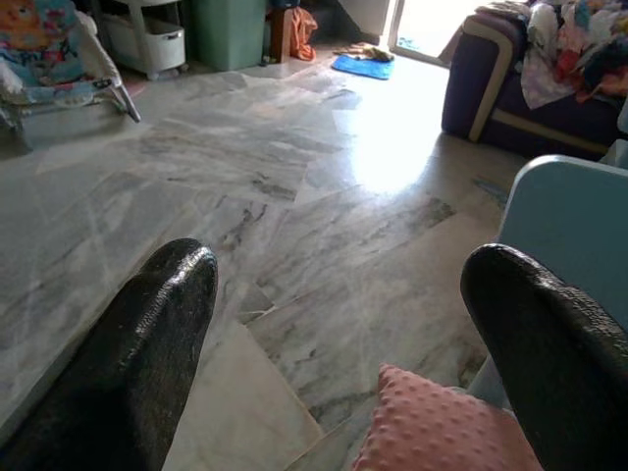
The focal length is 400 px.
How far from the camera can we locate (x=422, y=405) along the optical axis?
48.3 cm

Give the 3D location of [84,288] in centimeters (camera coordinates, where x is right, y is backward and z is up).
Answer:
(-58.3, -99.1, -14.2)

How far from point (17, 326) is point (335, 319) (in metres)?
0.73

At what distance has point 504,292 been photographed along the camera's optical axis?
86mm

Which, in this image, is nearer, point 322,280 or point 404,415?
point 404,415

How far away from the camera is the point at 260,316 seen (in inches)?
39.09

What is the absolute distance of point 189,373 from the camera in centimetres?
8.7

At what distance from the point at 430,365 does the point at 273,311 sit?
403 millimetres

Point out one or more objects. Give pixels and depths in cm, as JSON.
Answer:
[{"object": "pillow", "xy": [431, 422], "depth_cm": 46.3}]

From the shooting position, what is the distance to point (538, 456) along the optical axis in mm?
77

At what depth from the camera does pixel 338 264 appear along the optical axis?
45.72 inches

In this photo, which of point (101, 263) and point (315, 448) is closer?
point (315, 448)

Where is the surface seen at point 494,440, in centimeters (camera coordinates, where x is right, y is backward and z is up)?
(20.1, -44.8, -23.6)

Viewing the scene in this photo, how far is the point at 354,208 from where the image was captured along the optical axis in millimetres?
1376

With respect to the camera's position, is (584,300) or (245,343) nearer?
(584,300)

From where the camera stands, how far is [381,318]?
103.3cm

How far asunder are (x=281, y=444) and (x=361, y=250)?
0.60 metres

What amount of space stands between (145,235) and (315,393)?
0.67m
